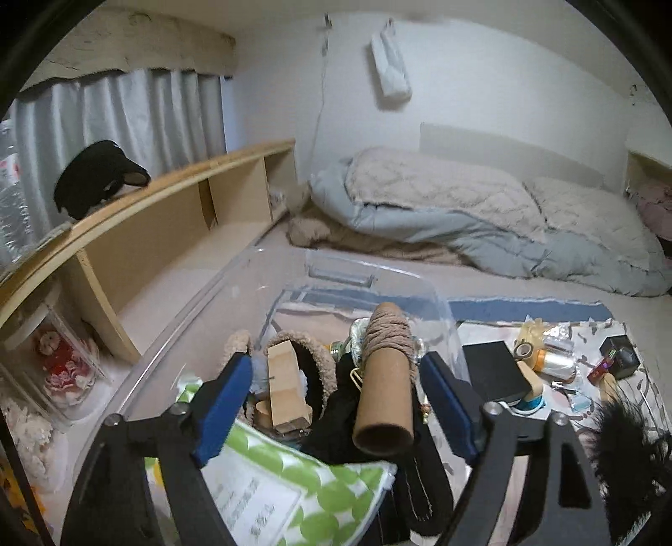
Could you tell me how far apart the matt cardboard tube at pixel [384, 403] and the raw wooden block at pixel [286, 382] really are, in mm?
129 millimeters
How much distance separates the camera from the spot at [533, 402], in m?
0.305 meters
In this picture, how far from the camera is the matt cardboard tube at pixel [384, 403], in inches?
6.6 inches
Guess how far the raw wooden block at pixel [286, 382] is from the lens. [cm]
26.2 centimeters
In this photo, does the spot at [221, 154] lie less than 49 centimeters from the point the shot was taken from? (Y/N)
N
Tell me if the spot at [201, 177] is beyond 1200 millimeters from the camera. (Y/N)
N
